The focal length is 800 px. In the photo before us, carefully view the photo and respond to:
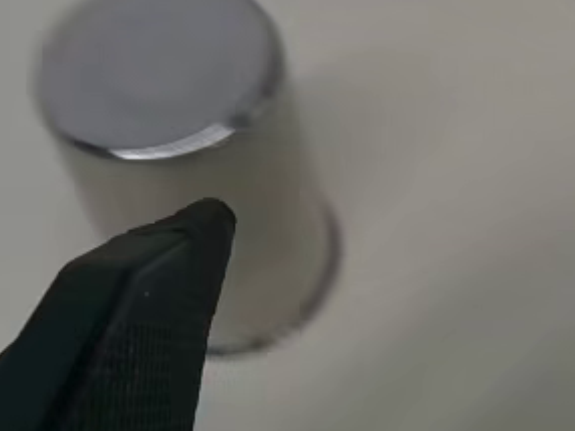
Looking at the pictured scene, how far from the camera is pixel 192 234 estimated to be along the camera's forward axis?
9.4 cm

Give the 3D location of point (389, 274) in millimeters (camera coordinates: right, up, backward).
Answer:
(26, -15, -199)

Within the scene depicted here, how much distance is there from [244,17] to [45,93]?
0.123 ft

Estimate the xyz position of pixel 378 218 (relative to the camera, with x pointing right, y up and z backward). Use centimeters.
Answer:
(2.4, -0.1, -20.6)

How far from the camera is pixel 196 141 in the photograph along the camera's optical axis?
14.0 centimetres

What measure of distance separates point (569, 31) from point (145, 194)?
14.7 centimetres

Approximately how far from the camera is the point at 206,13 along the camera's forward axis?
0.497 ft

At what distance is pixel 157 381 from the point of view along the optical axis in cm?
8.2

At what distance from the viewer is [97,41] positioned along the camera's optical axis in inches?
5.89

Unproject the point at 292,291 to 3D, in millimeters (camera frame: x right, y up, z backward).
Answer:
(2, -18, -194)

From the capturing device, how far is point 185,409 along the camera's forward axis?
90 mm

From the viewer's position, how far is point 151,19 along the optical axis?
15.1cm

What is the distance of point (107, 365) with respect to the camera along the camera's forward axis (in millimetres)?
71

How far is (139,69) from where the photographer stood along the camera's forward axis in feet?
0.480
